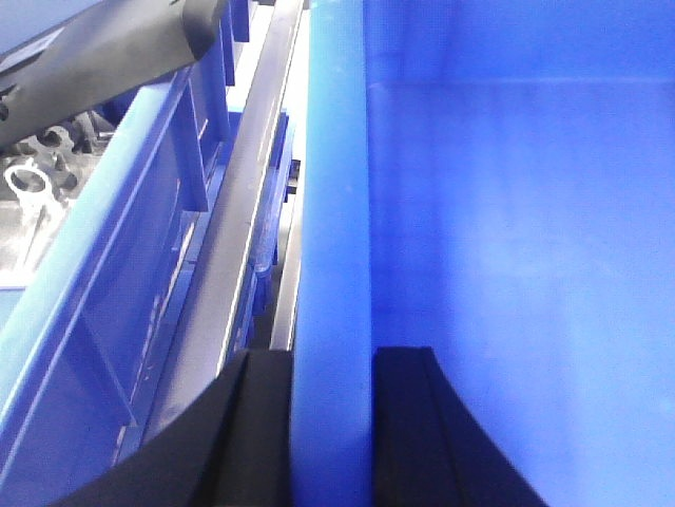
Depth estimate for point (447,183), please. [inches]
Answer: It's roughly 12.0 inches from the lens.
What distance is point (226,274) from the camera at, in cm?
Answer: It's roughly 39.3 centimetres from the lens.
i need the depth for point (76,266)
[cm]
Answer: The camera is 19.3 centimetres from point (76,266).
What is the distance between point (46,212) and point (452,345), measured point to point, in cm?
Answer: Looks like 31.4 centimetres.
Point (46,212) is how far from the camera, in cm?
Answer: Close to 39.7 centimetres.
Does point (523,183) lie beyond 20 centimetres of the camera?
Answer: Yep
